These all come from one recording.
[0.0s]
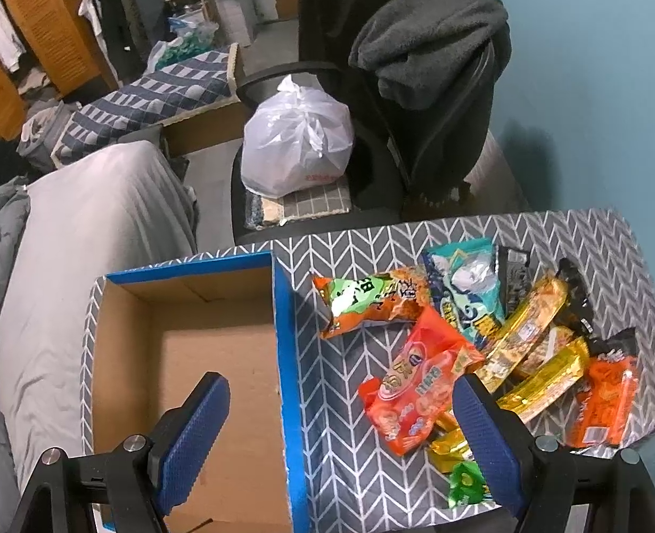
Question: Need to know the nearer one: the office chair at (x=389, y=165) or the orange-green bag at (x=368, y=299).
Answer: The orange-green bag.

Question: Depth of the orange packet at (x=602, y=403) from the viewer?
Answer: Approx. 18.6 cm.

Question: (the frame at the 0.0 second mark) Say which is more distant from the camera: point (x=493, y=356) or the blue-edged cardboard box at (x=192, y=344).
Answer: The blue-edged cardboard box at (x=192, y=344).

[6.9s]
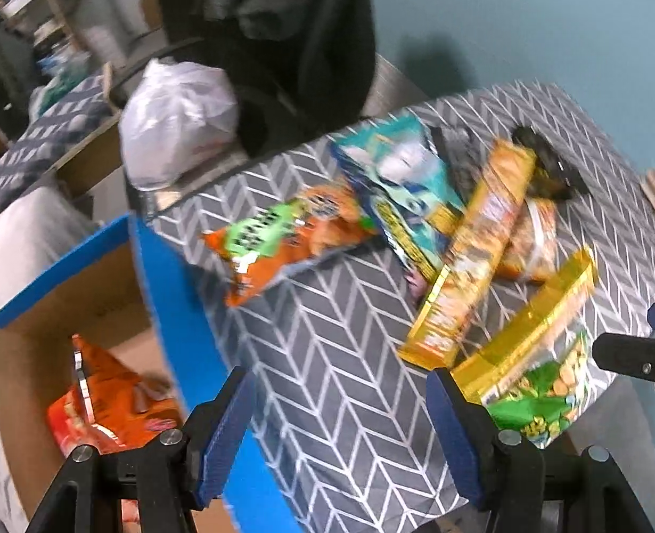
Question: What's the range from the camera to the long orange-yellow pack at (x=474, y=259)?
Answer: Approx. 23.6 cm.

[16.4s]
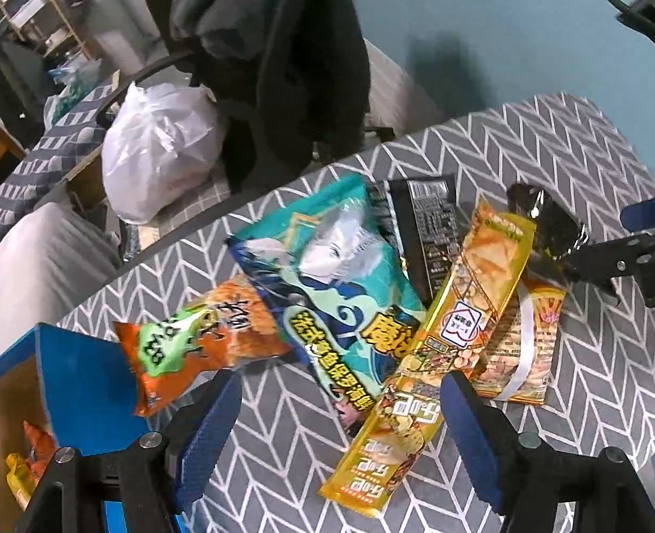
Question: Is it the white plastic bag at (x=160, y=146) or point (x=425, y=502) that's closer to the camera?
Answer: Point (x=425, y=502).

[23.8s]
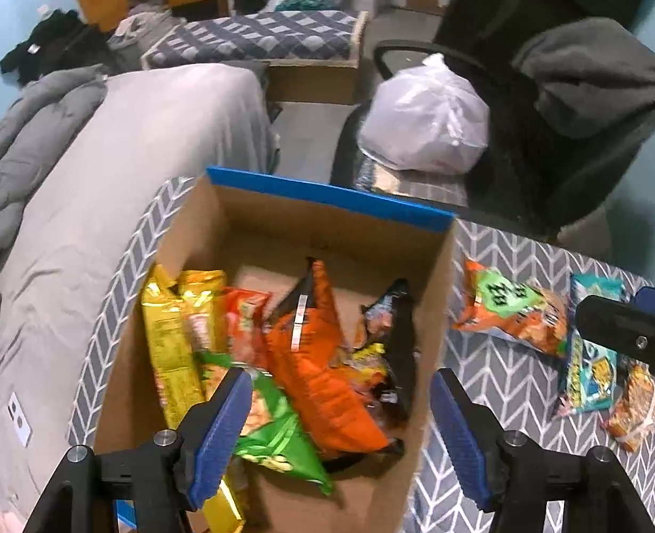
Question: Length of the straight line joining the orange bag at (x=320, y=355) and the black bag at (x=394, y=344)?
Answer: Approx. 5.5 cm.

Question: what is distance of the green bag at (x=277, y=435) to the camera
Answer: Approx. 20.3 cm.

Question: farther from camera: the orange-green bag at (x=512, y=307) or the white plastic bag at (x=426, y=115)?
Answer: The white plastic bag.

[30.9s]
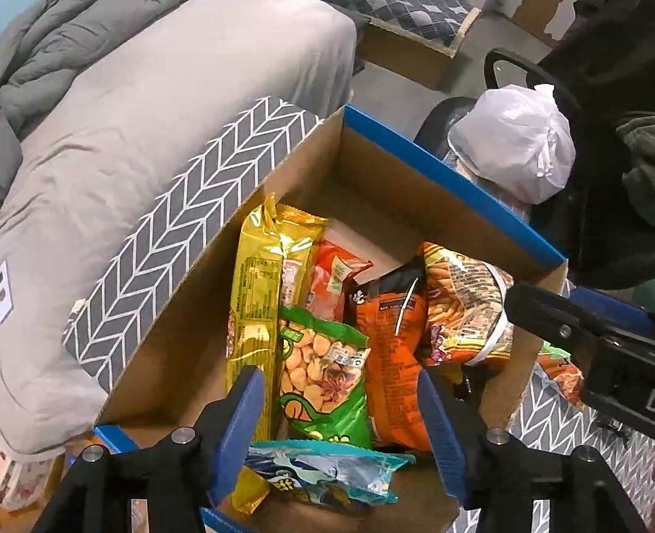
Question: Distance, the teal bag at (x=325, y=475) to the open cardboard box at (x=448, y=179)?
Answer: Approx. 22.2 cm.

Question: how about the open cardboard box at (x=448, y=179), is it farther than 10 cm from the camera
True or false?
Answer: True.

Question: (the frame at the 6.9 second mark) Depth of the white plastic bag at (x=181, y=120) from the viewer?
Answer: Approx. 49.9 cm.

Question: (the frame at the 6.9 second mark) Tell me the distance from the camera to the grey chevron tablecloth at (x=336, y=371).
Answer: Approx. 25.7 cm.

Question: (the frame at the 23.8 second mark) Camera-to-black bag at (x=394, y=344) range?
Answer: Approx. 22.6 cm.

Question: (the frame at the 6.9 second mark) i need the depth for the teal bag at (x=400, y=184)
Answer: Approx. 26.8 cm.

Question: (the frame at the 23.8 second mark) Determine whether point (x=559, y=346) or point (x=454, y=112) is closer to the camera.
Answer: Point (x=559, y=346).

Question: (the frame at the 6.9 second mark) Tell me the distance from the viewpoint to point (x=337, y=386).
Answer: Approx. 25.3 cm.

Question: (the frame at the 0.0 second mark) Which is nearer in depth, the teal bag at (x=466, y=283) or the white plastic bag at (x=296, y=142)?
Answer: The teal bag.

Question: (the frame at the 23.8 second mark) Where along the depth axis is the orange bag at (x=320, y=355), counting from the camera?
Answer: Approx. 23.0 cm.

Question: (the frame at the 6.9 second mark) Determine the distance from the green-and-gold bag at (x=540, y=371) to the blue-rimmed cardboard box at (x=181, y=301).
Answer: Approx. 29.1 cm.

